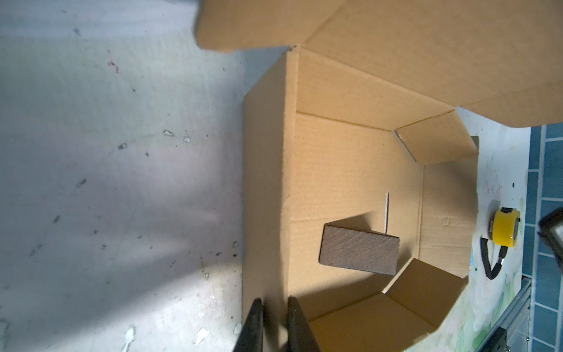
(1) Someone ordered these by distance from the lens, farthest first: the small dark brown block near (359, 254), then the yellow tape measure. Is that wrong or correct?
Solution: wrong
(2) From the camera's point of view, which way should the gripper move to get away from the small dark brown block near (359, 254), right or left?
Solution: left
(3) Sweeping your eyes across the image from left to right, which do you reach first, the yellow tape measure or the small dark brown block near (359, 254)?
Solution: the small dark brown block
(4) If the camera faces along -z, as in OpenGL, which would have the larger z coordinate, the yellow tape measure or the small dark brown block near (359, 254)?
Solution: the small dark brown block
